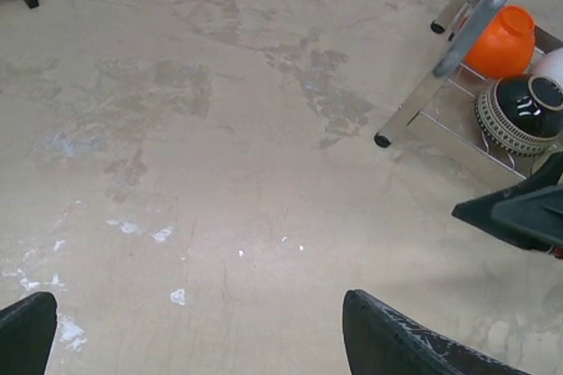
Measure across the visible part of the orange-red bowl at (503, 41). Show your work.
Real size ~ 9.6 cm
Edges: (486, 77), (529, 14)
Apparent size = sqrt((529 - 486)**2 + (77 - 14)**2) = 76 px
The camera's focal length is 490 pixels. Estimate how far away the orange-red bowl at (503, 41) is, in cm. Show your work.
Depth = focal length * real size / apparent size = 490 * 9.6 / 76 = 61.9 cm
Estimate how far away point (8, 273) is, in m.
0.474
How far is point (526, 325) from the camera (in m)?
0.572
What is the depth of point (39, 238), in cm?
49.4
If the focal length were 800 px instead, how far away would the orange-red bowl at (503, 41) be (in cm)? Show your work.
Depth = focal length * real size / apparent size = 800 * 9.6 / 76 = 101.1 cm
